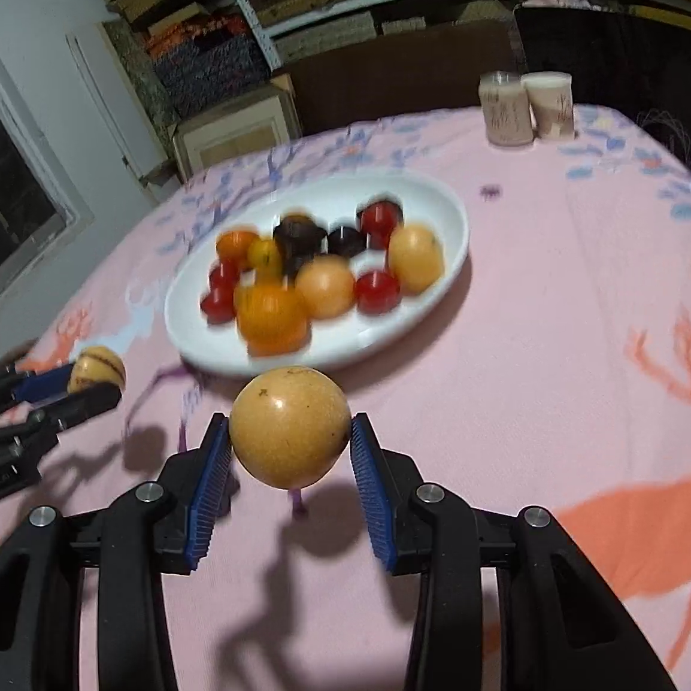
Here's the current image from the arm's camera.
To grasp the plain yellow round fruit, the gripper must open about 4 cm.
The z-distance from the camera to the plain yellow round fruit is 10 cm.
